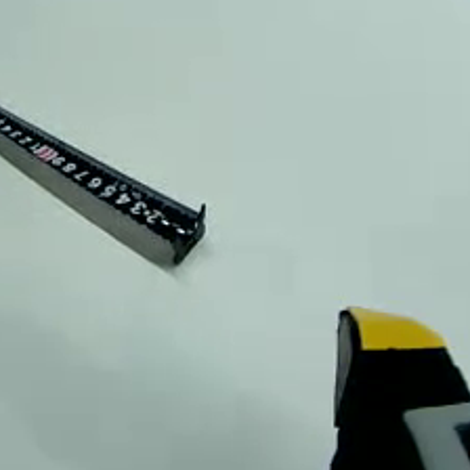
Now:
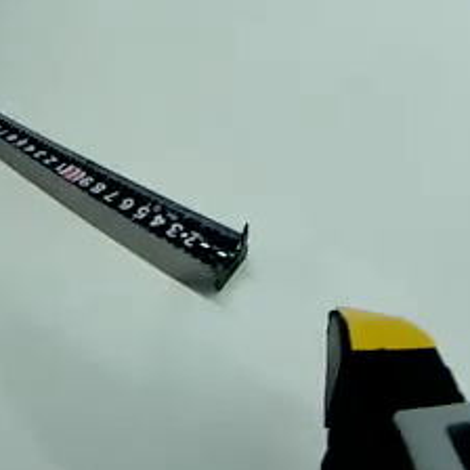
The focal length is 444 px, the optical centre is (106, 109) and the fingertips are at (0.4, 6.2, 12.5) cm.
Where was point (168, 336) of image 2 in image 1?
[134, 313]
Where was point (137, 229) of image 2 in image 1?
[104, 207]
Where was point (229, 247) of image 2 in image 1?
[188, 225]
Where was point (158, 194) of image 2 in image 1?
[124, 174]
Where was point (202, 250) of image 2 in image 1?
[163, 227]
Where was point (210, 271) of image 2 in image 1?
[170, 246]
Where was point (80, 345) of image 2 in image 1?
[50, 313]
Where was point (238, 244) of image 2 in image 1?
[195, 222]
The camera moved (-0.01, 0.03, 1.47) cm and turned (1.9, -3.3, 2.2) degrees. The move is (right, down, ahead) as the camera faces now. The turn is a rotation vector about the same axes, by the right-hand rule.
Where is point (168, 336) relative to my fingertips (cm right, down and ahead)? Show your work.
Match in image 1: (134, 313)
Lens distortion: too large to triangulate
Estimated depth ≈ 16.8 cm
Right of the camera ≈ 2.6 cm
Down from the camera ≈ 9.5 cm
From the fingertips = (right, down, depth) - fingertips = (2.6, 9.5, 16.8) - (0.4, 6.2, 12.5) = (2.2, 3.3, 4.3) cm
Between the fingers? no
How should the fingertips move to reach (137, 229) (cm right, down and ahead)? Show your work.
Match in image 1: (104, 207)
Lens distortion: small
Corrected for the turn = (104, 207) rotated by (-1.9, 3.3, -2.2) degrees = (134, 222)
Parallax in y = 222 - 229 = -7 px, too small to triangulate
Estimated depth ≈ 20.2 cm
Right of the camera = (x - centre x) * depth / focal length = (137 - 106) * 20.2 / 444 = 1.4 cm
Down from the camera = (y - centre y) * depth / focal length = (229 - 109) * 20.2 / 444 = 5.5 cm
From the fingertips = (right, down, depth) - fingertips = (1.4, 5.5, 20.2) - (0.4, 6.2, 12.5) = (1.0, -0.7, 7.7) cm
Between the fingers? no
